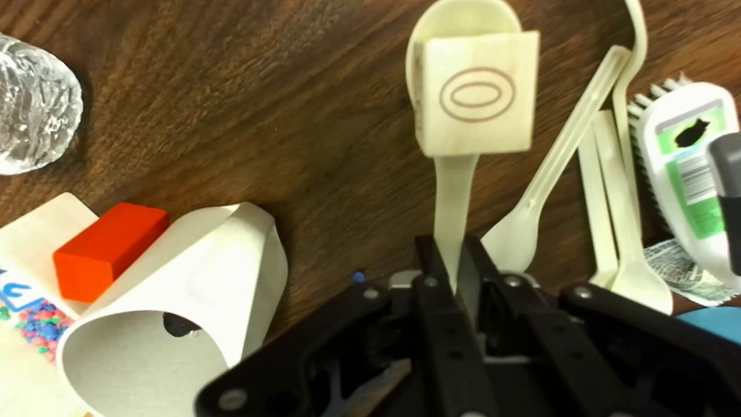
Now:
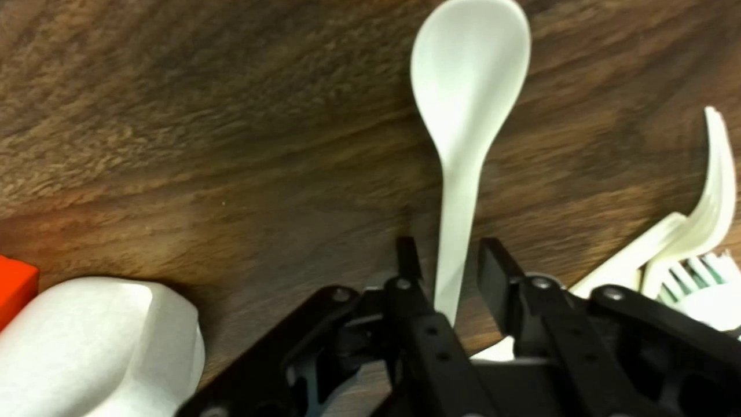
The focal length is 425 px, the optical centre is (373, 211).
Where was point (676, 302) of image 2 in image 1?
[639, 120]
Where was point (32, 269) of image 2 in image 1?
[163, 212]
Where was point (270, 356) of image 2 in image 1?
on the gripper
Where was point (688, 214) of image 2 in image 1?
[627, 47]
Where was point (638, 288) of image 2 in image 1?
[613, 125]
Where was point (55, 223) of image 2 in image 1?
[173, 172]
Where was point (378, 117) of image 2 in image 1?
[363, 33]
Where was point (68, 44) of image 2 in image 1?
[165, 38]
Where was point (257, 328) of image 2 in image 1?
[321, 234]
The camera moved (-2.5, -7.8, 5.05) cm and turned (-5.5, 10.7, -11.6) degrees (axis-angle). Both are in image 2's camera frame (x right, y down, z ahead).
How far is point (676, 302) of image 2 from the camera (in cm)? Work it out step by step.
Match in image 1: (639, 120)
Lens distortion: small
With the camera's turn undone = (639, 120) rotated by (5.5, -10.7, 11.6) degrees = (558, 131)
Parallax in y = 131 - 302 = -171 px
Pixels from centre = 131 - 211 = -80 px
Depth = (focal length * move down - pixels from centre * move ahead) / parallax = (425 * (-7.8) - (-80) * 5.05) / (-171) = (-3315 - (-404)) / (-171) = -2911 / (-171) = 17.0 cm
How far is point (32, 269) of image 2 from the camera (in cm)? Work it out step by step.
Match in image 1: (163, 212)
Lens distortion: small
With the camera's turn undone = (163, 212) rotated by (5.5, -10.7, 11.6) degrees = (60, 112)
Parallax in y = 112 - 269 = -157 px
Pixels from centre = 112 - 211 = -99 px
Depth = (focal length * move down - pixels from centre * move ahead) / parallax = (425 * (-7.8) - (-99) * 5.05) / (-157) = (-3315 - (-499.95)) / (-157) = -2815.05 / (-157) = 17.9 cm
